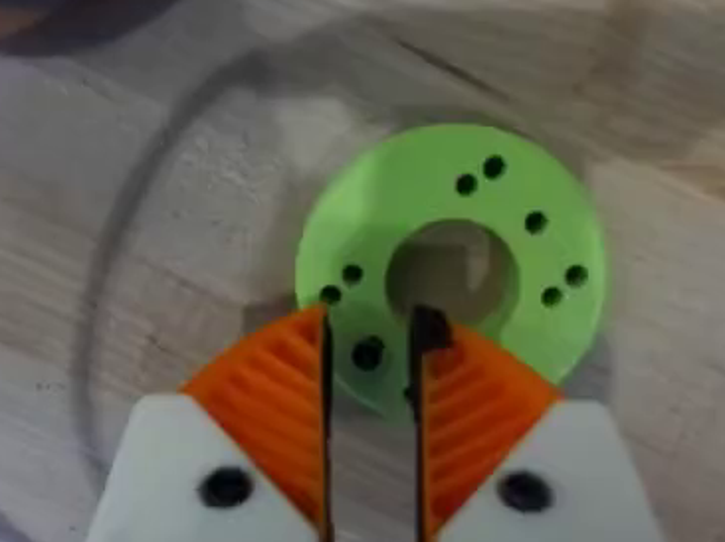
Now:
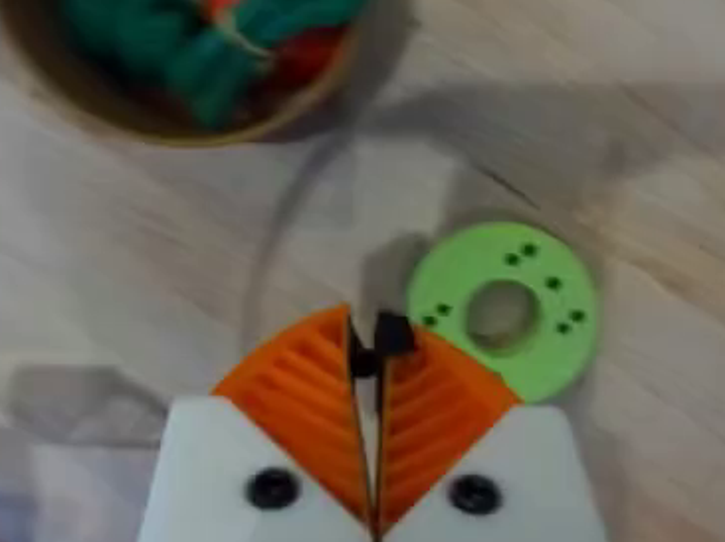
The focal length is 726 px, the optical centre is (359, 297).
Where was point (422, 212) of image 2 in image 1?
[316, 131]
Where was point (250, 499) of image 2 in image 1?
on the gripper
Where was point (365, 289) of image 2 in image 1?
[246, 273]
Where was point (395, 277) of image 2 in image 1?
[290, 248]
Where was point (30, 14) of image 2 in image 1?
out of view
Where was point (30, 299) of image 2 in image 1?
out of view
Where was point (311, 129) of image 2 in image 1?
[118, 23]
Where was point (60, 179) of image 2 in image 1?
out of view
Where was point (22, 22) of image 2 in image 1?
out of view
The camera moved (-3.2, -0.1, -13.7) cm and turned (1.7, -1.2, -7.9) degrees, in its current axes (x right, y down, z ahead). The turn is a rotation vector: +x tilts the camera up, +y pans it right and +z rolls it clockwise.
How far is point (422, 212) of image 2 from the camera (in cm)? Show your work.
Match in image 1: (316, 131)
Lens distortion: small
Corrected for the turn = (316, 131) rotated by (-1.7, 1.2, 7.9) degrees = (353, 150)
Shift in x = 353 − 422 = -69 px
Pixels from centre = 353 − 359 = -6 px
Depth = (focal length × move right − pixels from centre × move ahead) ÷ shift = (726 × (-3.2) − (-6) × (-13.7)) ÷ (-69) = (-2323.2 − 82.2) ÷ (-69) = -2405.4 ÷ (-69) = 34.9 cm
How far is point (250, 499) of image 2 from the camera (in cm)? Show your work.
Match in image 1: it moves with the camera, so can't triangulate
Depth by eye ≈ 13.4 cm
